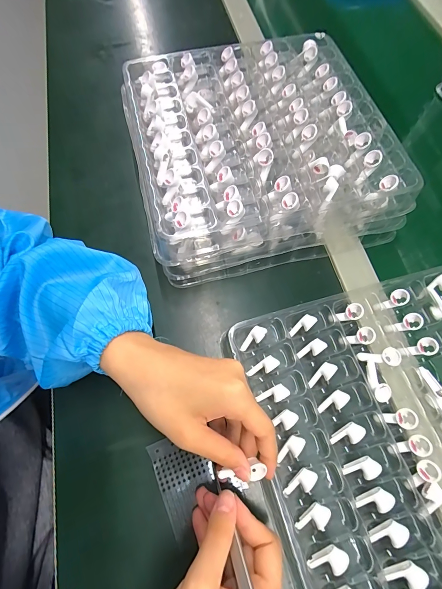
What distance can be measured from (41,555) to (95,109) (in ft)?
1.88

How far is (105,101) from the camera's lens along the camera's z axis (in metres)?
0.44

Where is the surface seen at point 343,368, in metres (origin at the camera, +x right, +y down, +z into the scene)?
(0.110, 0.067, 0.277)

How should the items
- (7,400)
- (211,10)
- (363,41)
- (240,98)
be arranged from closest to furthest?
1. (7,400)
2. (240,98)
3. (211,10)
4. (363,41)

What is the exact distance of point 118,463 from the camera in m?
0.26

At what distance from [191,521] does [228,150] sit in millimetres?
334

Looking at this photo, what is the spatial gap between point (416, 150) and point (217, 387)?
555 millimetres

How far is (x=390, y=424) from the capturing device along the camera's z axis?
0.871 feet

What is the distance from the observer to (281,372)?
0.27 m

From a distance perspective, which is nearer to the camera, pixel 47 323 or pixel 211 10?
pixel 47 323

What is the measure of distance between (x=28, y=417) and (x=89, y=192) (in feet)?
0.95

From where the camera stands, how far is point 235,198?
27.1 centimetres

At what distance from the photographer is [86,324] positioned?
21.5 cm

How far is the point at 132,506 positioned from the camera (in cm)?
25.0

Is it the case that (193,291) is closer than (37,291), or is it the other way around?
(37,291)

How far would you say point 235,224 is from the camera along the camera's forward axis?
28.2cm

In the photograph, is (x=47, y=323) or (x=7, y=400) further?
(x=7, y=400)

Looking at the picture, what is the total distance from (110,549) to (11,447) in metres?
0.20

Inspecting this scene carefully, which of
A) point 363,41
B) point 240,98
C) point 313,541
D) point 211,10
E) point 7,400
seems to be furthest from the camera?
point 363,41

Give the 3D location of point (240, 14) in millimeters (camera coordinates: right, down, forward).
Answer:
(33, -470, 515)

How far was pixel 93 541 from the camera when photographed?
24.0cm

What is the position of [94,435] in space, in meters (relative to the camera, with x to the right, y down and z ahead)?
(-0.109, 0.122, 0.266)

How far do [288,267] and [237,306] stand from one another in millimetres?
71
